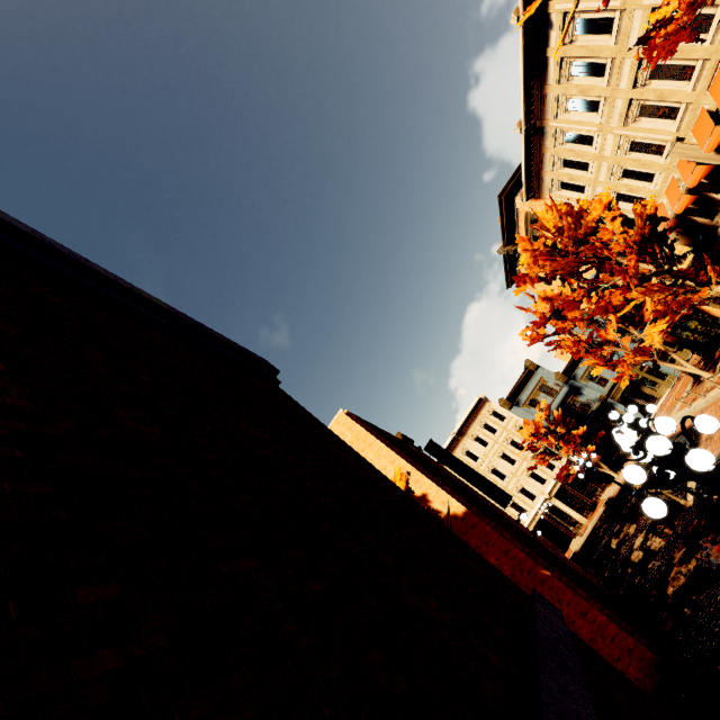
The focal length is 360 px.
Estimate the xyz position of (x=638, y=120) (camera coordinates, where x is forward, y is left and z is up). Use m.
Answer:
(15.78, -12.21, 10.48)

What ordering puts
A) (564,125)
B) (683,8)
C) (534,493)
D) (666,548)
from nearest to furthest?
1. (683,8)
2. (666,548)
3. (564,125)
4. (534,493)

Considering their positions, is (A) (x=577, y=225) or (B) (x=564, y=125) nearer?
(A) (x=577, y=225)

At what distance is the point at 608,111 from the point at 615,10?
12.4 ft

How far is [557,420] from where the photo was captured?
115ft

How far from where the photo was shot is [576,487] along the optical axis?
32.7 meters

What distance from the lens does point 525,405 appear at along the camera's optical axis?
36.3 meters

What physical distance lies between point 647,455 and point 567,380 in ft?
114

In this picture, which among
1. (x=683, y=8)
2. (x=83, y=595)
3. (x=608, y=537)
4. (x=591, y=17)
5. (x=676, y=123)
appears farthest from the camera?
(x=608, y=537)

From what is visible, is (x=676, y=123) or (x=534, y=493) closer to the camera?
(x=676, y=123)

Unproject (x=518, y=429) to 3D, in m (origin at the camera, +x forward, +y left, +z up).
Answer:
(36.34, -15.96, -6.98)

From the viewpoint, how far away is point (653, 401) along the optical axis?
33.1 meters

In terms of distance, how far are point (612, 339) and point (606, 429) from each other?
13791 millimetres

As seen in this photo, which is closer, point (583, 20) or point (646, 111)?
point (583, 20)

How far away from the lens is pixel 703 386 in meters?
21.6

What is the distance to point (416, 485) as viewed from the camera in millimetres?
12977

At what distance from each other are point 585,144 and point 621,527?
2033 centimetres

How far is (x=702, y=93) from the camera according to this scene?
13.5 m

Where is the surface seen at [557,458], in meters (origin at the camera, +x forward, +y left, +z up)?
(32.75, -17.96, -8.96)

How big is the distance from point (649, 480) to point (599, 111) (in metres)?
19.6

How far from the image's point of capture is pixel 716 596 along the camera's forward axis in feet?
27.7

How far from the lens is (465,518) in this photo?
12.0 metres

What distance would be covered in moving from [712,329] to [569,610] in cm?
2321
